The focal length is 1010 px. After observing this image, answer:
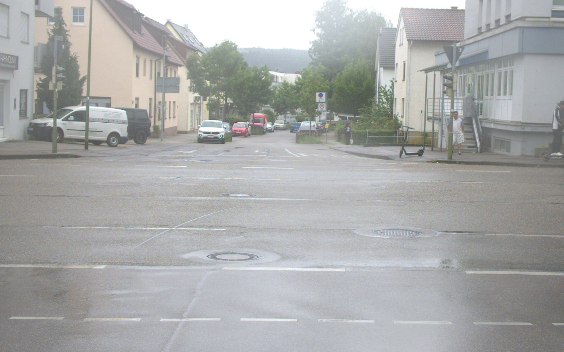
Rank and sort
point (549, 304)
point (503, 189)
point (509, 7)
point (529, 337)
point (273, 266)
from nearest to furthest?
point (529, 337) < point (549, 304) < point (273, 266) < point (503, 189) < point (509, 7)

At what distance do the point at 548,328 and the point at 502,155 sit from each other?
27953 millimetres

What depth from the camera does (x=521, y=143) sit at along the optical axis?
128 ft

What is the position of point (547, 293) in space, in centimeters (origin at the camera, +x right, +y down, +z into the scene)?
(291, 132, 1097)

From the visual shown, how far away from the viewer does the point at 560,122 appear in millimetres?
32348

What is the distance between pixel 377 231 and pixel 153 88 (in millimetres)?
56939

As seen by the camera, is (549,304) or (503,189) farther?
(503,189)

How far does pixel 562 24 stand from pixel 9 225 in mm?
25797

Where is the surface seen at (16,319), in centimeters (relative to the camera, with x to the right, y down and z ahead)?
(-242, 134, 923)

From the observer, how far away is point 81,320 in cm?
922

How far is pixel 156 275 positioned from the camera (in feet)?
39.6

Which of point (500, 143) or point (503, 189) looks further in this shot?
point (500, 143)

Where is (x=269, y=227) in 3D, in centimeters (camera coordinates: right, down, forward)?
(-17, 89, 1637)

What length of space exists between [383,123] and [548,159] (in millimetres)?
44790

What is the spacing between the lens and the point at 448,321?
9233 millimetres

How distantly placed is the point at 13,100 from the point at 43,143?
4.12m

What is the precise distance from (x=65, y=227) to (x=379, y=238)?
5026 millimetres

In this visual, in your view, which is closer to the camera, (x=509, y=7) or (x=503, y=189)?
(x=503, y=189)

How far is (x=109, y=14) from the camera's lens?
215ft

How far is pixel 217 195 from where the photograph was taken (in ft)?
68.9

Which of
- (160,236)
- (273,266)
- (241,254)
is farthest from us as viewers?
(160,236)

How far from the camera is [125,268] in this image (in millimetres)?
12505

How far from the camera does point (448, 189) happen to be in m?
23.0
